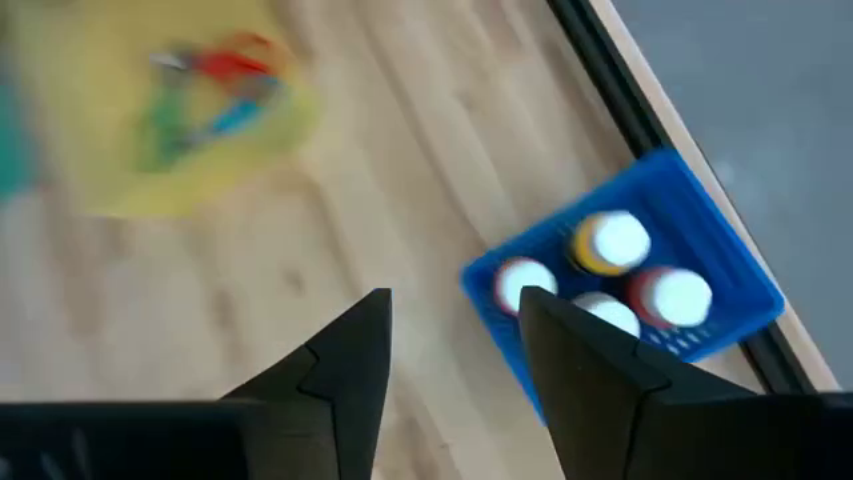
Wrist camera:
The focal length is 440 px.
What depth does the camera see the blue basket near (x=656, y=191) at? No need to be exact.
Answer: ~29 cm
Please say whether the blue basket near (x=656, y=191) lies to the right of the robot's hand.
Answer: yes
